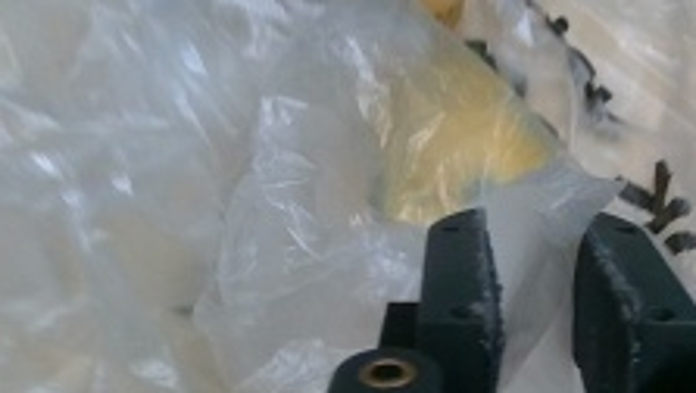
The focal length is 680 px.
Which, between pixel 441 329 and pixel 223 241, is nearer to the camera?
pixel 441 329

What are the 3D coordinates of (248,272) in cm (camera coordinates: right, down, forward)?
(-2.3, 1.9, 17.1)

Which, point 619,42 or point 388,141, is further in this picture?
point 619,42

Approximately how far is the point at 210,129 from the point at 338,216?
52 millimetres

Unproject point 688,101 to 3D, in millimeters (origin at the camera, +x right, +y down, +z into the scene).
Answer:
(113, -32, 212)

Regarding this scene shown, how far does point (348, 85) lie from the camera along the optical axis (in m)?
0.20

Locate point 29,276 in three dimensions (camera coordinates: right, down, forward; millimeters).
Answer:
(-76, 20, 179)

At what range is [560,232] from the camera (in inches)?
4.16

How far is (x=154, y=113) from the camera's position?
21.1cm

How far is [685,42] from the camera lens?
230 mm

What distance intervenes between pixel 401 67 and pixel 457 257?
117mm

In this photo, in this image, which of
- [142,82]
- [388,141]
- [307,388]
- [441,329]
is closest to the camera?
[441,329]

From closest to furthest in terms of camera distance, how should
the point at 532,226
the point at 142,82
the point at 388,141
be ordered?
1. the point at 532,226
2. the point at 388,141
3. the point at 142,82

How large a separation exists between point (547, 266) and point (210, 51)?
145 millimetres

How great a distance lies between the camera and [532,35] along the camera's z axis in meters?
0.22

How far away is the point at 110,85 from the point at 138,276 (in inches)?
2.59

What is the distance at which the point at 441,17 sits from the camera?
0.21 meters

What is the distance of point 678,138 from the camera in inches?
7.93

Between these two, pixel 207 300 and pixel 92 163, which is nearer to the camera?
pixel 207 300

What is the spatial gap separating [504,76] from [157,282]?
0.12m

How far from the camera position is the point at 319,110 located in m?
0.20

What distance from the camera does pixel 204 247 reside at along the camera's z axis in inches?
7.35
